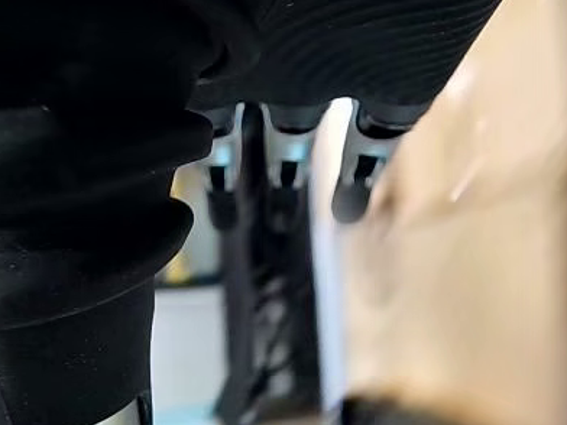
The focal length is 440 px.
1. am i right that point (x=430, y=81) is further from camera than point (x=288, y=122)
No.
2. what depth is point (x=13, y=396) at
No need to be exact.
6 cm.
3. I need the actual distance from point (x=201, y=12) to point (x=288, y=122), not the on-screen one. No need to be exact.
8 cm.
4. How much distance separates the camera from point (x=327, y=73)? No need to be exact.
9 cm.
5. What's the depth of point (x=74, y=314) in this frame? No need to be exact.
6 cm.
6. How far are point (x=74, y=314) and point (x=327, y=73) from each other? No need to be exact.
7 cm.
